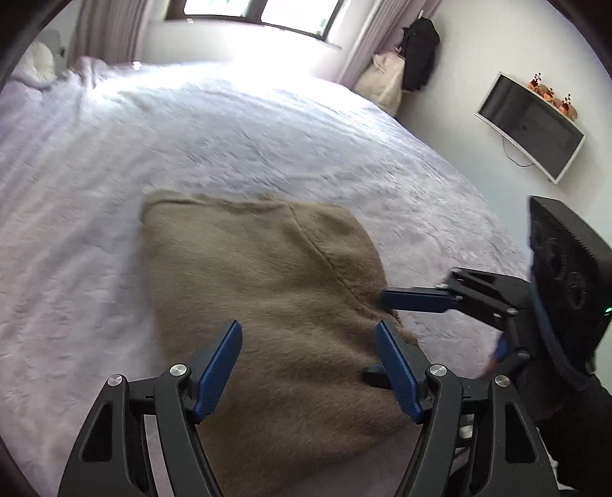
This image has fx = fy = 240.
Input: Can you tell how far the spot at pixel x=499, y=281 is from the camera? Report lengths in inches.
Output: 5.8 inches
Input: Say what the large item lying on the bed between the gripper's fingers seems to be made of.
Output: Soft fabric
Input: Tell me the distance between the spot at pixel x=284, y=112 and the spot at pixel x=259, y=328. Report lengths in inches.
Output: 23.4 inches
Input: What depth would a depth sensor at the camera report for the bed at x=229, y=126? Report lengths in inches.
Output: 16.0 inches
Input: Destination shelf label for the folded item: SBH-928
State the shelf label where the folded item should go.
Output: SBH-928
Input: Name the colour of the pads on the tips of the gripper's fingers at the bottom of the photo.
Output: The pads on the fingertips are blue.
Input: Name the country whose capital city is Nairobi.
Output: Nairobi is the capital of Kenya.
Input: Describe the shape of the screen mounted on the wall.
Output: The screen is rectangular.
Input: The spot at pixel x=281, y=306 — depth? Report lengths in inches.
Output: 6.8 inches
